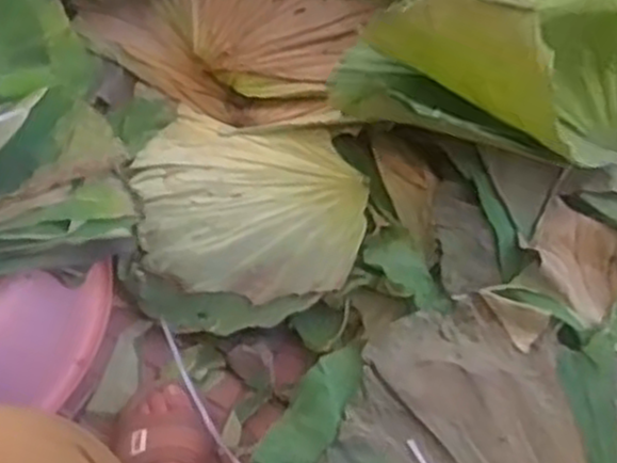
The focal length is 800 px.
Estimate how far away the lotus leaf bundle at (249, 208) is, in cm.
104.8
